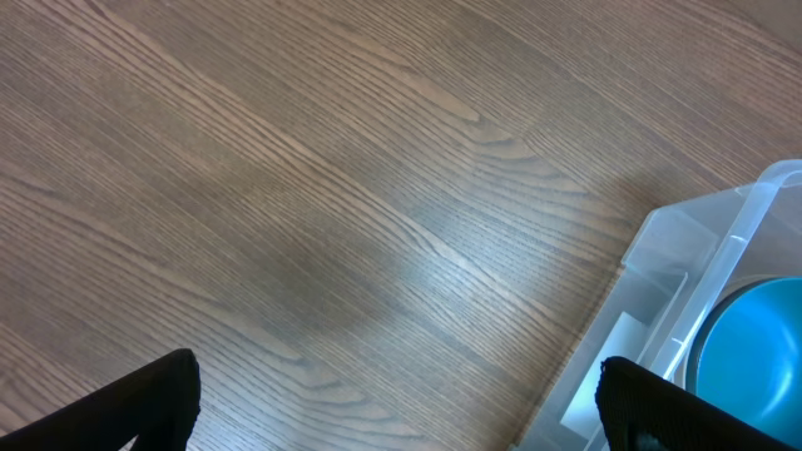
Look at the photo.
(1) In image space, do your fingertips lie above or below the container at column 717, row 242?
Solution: Below
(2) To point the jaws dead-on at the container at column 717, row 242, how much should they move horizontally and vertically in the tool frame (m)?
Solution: 0.224 m to the right / 0.064 m down
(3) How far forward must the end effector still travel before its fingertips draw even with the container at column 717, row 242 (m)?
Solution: Around 0.182 m
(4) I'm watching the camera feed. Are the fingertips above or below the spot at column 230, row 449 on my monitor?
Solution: Above
